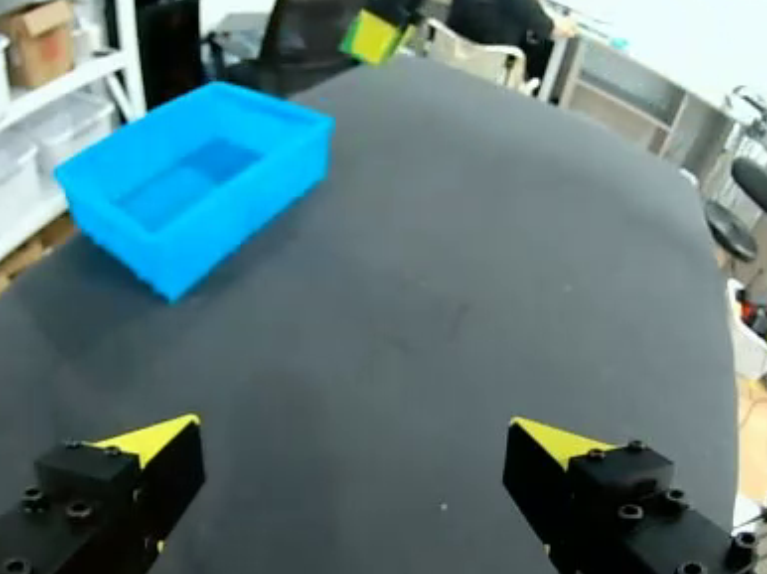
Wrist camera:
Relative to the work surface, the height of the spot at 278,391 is 0.0 cm.
